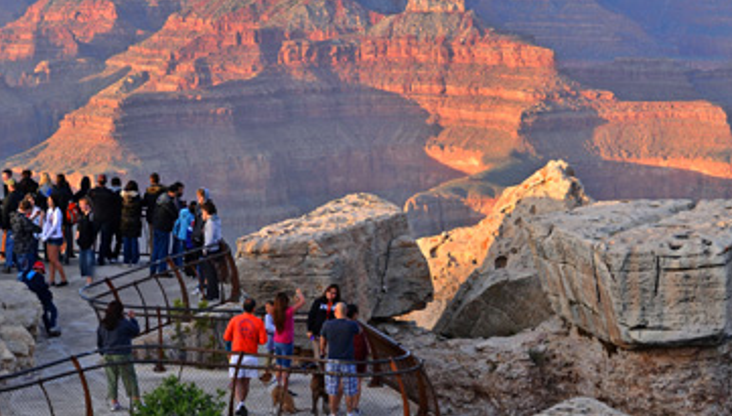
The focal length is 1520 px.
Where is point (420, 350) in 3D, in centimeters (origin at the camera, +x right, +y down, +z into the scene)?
(80, 207, 2223)

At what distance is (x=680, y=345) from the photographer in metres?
19.3

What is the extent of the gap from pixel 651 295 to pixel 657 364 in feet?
3.62

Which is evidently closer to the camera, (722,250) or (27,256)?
(722,250)

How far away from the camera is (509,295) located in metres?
25.3

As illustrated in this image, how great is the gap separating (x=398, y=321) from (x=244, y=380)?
5.20 meters

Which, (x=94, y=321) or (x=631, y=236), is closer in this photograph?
(x=631, y=236)

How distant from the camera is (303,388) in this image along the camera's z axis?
65.3 feet

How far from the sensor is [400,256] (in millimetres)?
24086

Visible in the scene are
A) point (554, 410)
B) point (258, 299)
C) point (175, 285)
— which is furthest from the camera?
point (175, 285)

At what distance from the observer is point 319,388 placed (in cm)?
1864

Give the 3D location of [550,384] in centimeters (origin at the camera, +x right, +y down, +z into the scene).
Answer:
(259, 248, 2143)

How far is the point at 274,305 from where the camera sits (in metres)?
19.1

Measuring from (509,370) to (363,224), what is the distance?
3.25 m

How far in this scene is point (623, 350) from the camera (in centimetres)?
1995

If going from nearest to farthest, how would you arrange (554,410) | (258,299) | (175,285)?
1. (554,410)
2. (258,299)
3. (175,285)

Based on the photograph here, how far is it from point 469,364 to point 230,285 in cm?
459

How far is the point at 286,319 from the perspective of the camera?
1915 cm

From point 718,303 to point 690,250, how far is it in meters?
0.76

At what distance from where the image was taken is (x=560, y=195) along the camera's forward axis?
29758mm

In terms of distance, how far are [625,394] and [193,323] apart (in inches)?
257

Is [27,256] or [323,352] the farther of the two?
[27,256]

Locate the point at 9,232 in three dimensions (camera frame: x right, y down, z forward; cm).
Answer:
(-642, 44, 2746)
